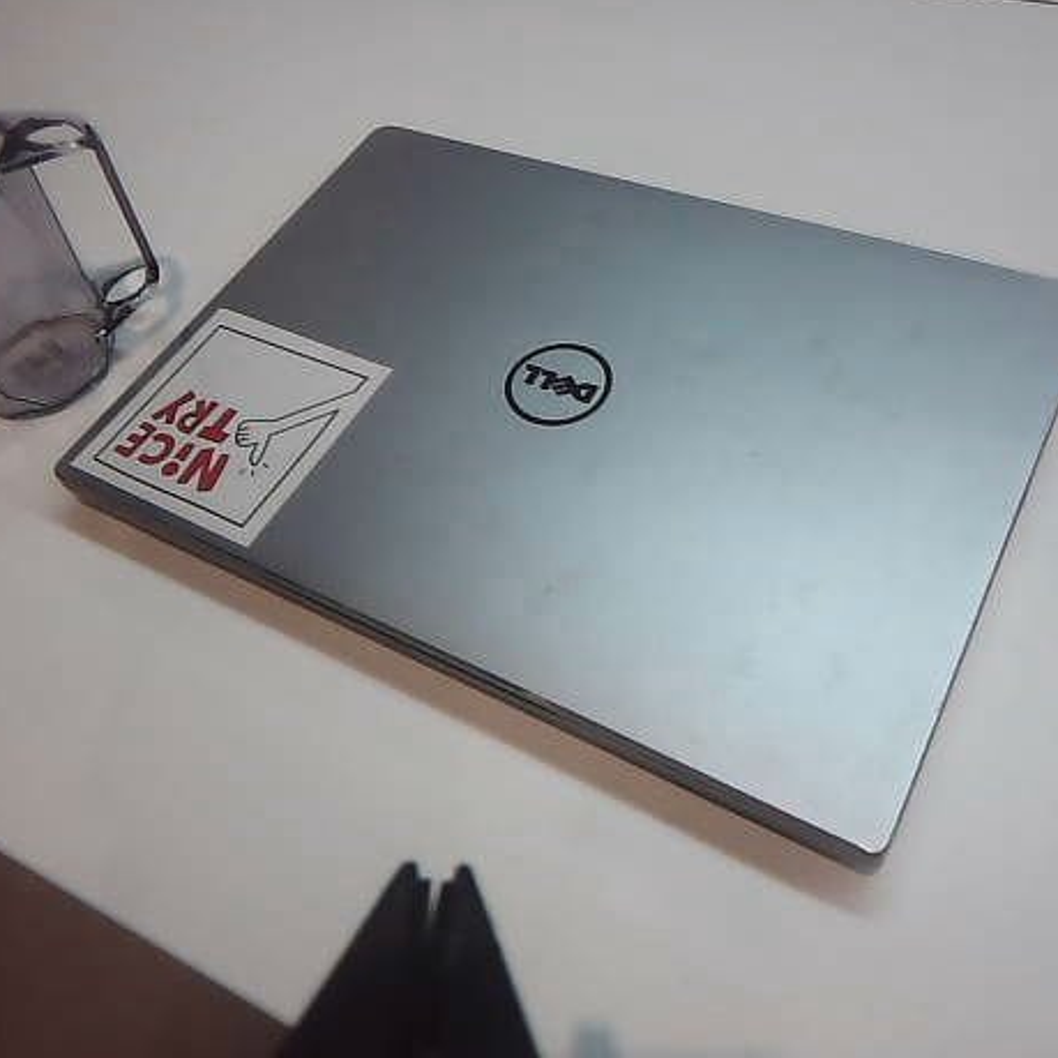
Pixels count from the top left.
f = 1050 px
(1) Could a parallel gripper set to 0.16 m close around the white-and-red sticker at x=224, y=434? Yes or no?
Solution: Yes.
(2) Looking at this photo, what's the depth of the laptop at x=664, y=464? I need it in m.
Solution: Roughly 0.362 m.
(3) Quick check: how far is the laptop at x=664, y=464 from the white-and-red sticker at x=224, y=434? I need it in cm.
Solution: Roughly 16.8 cm.
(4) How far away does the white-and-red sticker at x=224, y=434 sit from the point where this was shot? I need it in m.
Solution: Roughly 0.400 m.
